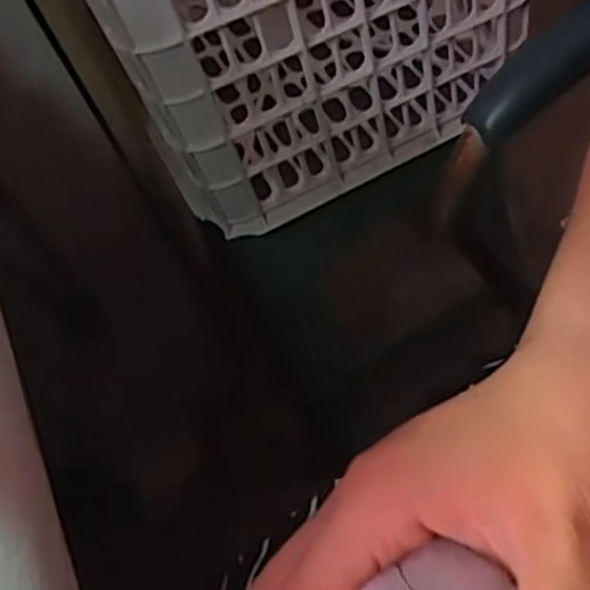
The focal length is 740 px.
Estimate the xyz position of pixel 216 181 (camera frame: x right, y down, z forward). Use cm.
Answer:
(-5.6, -8.9, 59.1)

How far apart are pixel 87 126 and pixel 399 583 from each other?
56.6cm

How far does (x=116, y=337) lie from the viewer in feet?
2.641

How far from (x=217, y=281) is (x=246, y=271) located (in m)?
0.032

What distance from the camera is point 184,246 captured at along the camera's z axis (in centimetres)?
78.7

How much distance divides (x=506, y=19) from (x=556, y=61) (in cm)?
21.1

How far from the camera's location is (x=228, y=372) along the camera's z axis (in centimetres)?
86.9

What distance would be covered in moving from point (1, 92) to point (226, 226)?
0.189m

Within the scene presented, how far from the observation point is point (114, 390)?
82.4 cm

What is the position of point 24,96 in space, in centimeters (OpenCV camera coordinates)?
(-19.9, -15.4, 61.6)

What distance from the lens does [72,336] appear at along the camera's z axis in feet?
2.571

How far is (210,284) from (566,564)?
67.8 cm

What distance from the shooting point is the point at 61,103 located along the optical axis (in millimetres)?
634

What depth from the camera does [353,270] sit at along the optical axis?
85.0 centimetres

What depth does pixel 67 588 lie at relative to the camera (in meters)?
0.260

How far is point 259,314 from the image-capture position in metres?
0.854

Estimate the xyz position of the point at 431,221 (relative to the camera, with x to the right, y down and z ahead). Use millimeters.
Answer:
(159, -86, 832)
